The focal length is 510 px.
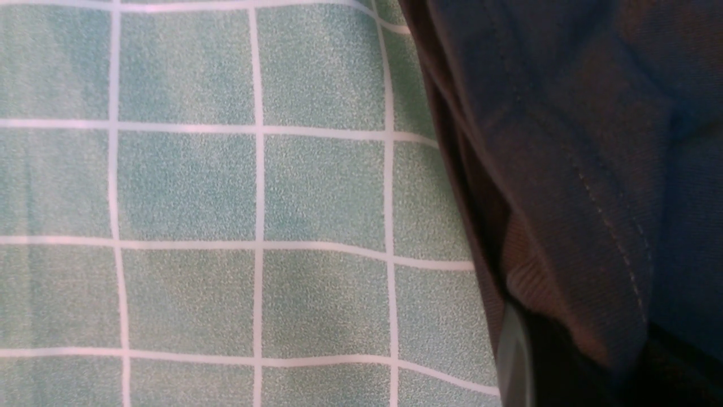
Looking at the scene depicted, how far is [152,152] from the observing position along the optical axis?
174 mm

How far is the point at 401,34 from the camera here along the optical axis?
0.544 feet

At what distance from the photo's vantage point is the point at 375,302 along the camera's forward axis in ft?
0.57

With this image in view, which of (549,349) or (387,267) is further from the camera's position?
(387,267)

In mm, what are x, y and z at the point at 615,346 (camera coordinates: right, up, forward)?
(48, -26, 98)

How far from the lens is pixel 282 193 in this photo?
0.569 feet

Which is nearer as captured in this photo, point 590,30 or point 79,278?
point 590,30

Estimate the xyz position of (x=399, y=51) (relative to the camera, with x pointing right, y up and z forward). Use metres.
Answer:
(0.011, 0.051, 0.166)

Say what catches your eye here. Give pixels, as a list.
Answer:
- shirt (564,142)

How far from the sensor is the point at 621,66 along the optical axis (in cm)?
14.8

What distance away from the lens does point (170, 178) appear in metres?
0.17

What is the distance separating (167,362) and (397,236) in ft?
0.30

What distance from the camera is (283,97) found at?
0.559 feet

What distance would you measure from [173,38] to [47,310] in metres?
0.10

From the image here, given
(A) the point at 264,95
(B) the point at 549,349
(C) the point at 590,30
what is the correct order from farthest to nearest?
(A) the point at 264,95
(C) the point at 590,30
(B) the point at 549,349

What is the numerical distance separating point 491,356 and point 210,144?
0.12 m

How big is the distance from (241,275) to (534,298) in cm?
10.4

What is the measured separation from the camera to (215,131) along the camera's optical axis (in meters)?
0.17
